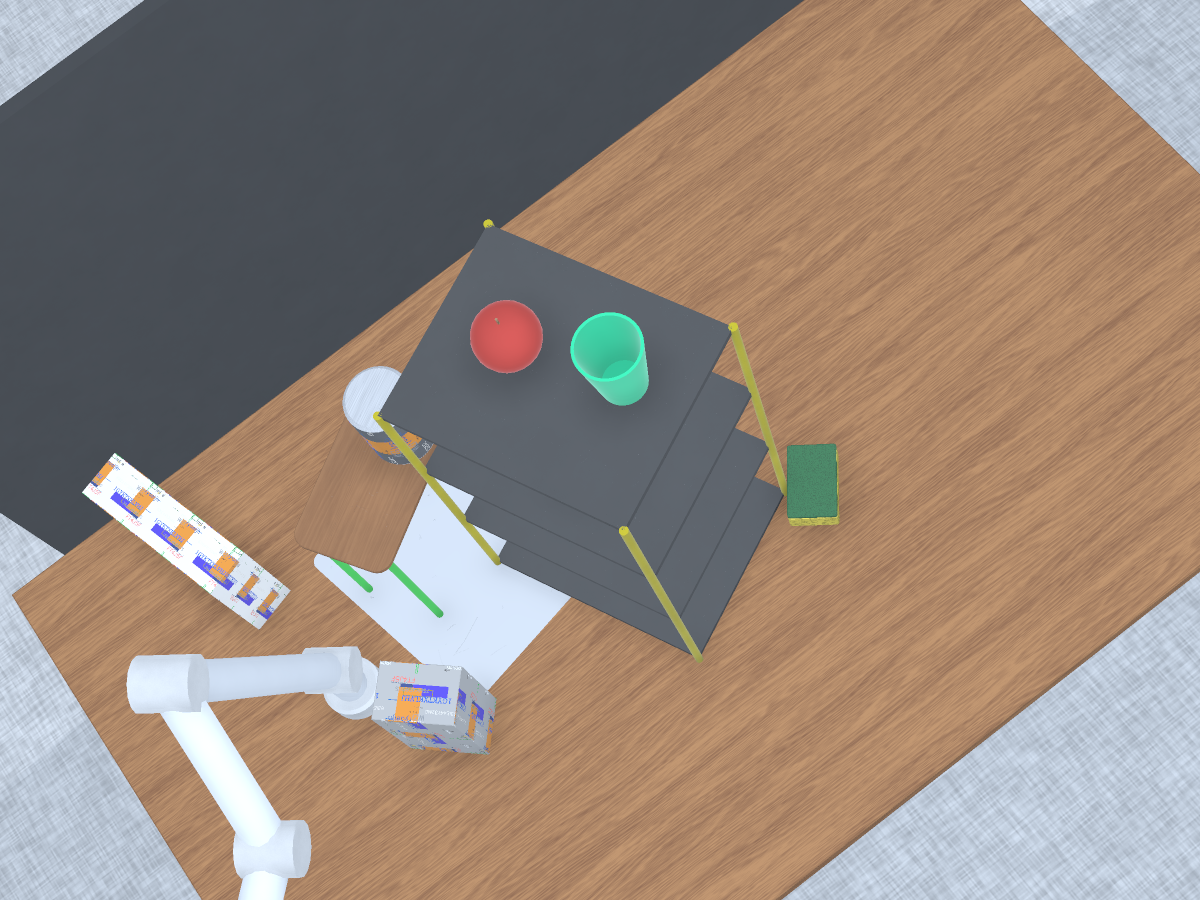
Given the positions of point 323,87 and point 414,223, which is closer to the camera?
point 323,87

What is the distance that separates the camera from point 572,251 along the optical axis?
2484 millimetres

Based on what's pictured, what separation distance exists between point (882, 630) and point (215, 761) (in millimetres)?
808

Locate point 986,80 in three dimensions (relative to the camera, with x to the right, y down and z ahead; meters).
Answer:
(0.475, -0.454, 2.456)

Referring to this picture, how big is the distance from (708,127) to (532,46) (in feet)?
1.083

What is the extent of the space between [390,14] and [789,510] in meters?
0.790

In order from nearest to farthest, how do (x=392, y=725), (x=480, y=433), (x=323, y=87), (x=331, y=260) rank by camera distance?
1. (x=480, y=433)
2. (x=392, y=725)
3. (x=323, y=87)
4. (x=331, y=260)

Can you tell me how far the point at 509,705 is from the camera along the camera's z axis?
2303mm

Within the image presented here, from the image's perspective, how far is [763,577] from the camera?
90.45 inches

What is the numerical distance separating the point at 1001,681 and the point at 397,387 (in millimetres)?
769

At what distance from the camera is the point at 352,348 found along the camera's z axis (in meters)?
2.496

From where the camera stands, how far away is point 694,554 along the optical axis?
7.031 ft

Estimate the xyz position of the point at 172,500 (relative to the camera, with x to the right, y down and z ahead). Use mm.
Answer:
(-489, 58, 2289)

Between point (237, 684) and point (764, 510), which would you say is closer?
point (237, 684)

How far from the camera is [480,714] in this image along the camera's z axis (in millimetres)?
2242

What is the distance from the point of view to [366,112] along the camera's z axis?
8.481 ft

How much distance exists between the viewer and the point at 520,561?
2350 millimetres
